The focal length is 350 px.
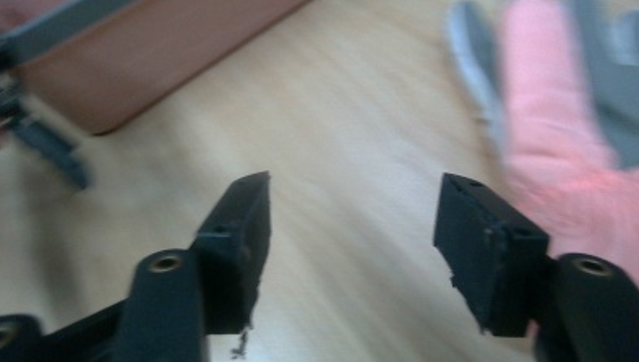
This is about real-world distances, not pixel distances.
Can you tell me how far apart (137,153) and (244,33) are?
125mm

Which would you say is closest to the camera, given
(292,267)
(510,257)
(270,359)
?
(510,257)

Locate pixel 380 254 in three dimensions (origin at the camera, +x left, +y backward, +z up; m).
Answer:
(-0.032, -0.183, -0.038)

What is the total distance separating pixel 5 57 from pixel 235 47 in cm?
14.7

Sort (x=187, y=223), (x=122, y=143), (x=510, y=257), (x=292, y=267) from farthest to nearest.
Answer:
(x=122, y=143)
(x=187, y=223)
(x=292, y=267)
(x=510, y=257)

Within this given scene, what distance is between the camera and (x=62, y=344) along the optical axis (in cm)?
6.0

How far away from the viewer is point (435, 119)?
0.220 meters

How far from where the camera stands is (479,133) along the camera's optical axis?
0.210m

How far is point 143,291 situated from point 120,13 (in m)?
0.215

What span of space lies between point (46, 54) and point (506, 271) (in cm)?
25.3

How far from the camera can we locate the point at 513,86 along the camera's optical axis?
0.544 feet

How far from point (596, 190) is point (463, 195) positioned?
0.093 meters

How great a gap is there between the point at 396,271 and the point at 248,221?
4.75 inches

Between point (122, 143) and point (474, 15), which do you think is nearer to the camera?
point (474, 15)

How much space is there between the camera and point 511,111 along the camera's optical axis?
0.164m

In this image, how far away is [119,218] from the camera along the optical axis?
0.225 metres

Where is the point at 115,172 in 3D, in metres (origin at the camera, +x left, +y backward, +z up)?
(0.143, -0.246, 0.006)

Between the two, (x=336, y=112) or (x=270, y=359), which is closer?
(x=270, y=359)

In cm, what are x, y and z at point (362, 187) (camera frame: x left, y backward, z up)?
(-2.5, -20.5, -0.4)

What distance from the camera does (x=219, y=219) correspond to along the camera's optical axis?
0.244 feet

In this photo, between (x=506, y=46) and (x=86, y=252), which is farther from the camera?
(x=86, y=252)

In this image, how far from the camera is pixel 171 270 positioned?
65mm

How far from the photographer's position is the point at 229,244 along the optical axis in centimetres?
6.8
